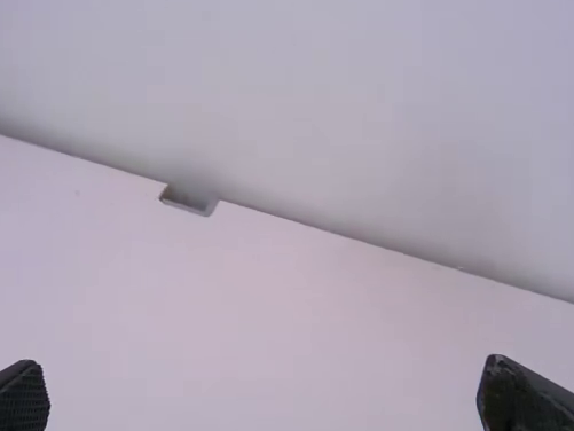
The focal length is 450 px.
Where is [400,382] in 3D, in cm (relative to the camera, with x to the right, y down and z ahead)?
(10.4, 15.4, 41.9)

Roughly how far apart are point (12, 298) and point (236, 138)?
27.7cm

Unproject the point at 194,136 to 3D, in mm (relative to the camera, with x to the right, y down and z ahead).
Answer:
(-107, -90, 509)

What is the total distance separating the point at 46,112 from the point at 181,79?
207 millimetres

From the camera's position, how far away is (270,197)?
1.789 ft

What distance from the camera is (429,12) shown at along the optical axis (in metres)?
0.359

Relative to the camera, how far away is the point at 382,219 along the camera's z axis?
524 millimetres

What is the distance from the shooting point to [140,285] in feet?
1.450

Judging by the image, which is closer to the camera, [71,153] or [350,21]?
[350,21]

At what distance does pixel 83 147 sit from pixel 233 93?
0.790 ft

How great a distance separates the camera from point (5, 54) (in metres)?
0.493

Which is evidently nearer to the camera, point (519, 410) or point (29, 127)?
point (519, 410)

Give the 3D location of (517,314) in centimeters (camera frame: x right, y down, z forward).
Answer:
(24.5, 10.6, 49.2)

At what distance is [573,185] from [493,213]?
0.246ft

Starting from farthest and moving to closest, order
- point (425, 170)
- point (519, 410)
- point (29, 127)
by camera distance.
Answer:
point (29, 127) > point (425, 170) > point (519, 410)

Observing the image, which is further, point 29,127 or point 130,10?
point 29,127

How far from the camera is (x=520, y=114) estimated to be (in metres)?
0.399

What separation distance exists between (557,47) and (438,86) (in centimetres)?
8.9

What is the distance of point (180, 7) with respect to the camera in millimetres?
405

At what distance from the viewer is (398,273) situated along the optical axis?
19.90 inches

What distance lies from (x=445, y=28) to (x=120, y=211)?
373 mm

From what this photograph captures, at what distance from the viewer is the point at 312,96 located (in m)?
0.437

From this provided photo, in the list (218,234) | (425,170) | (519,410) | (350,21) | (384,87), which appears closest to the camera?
(519,410)
